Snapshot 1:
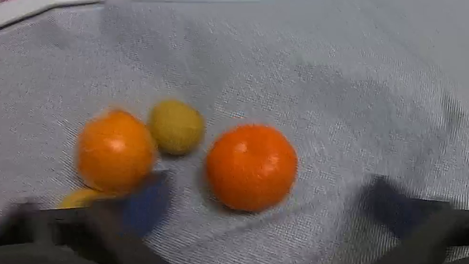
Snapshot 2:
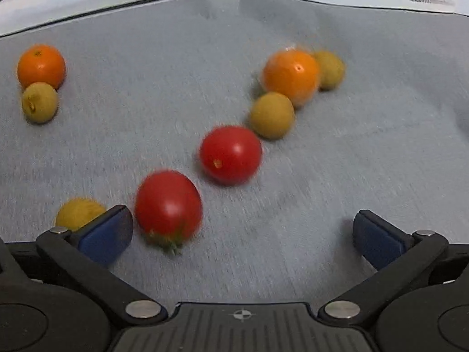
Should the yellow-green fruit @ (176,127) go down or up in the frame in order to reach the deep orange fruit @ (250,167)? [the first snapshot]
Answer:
down
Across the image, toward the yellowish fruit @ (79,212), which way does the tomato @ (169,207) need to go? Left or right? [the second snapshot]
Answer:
left
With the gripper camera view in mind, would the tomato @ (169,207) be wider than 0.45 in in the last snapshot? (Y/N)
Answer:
Y
